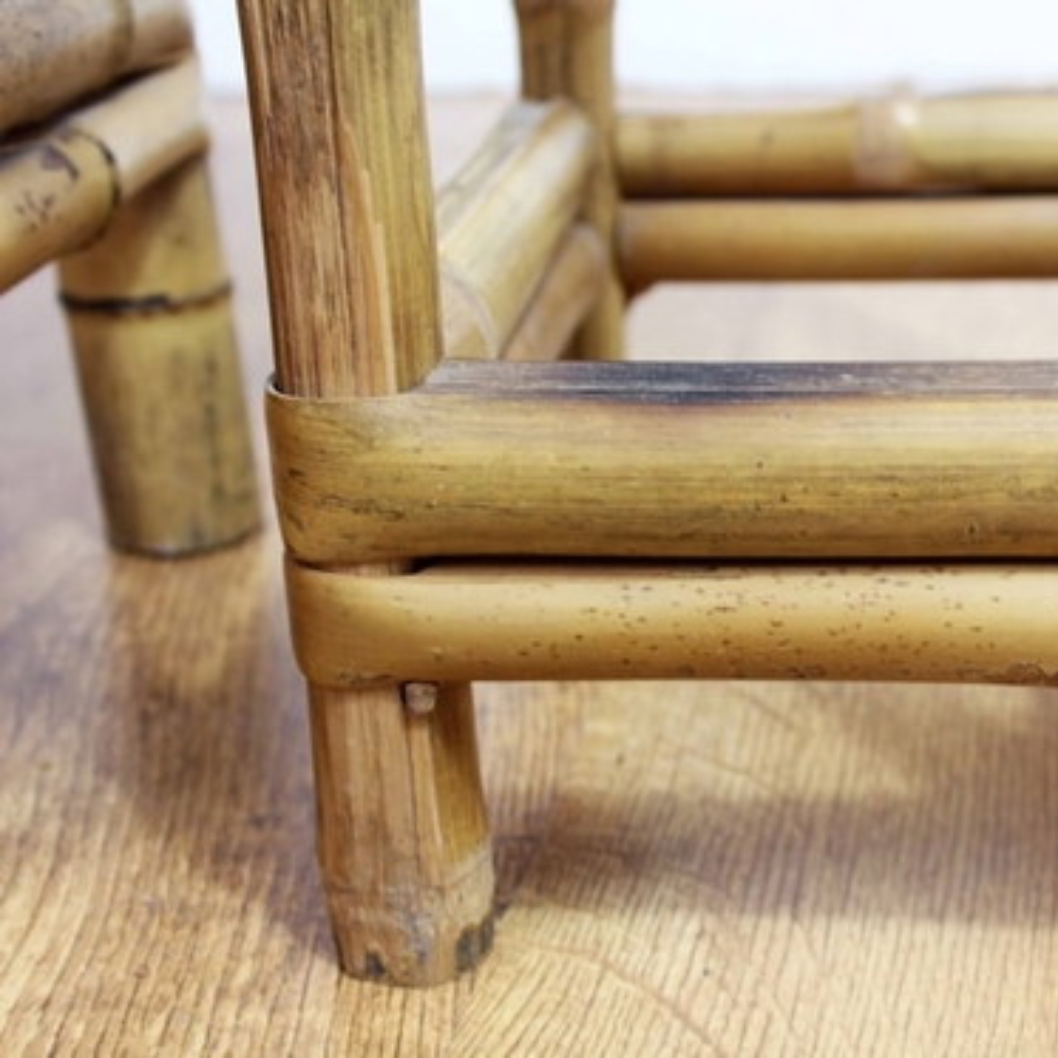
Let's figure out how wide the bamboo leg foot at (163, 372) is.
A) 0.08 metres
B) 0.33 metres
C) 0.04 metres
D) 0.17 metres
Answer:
C
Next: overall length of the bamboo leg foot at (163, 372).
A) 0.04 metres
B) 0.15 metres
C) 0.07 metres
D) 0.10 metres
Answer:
D
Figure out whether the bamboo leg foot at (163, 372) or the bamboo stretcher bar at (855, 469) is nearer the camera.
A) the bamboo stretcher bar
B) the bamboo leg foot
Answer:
A
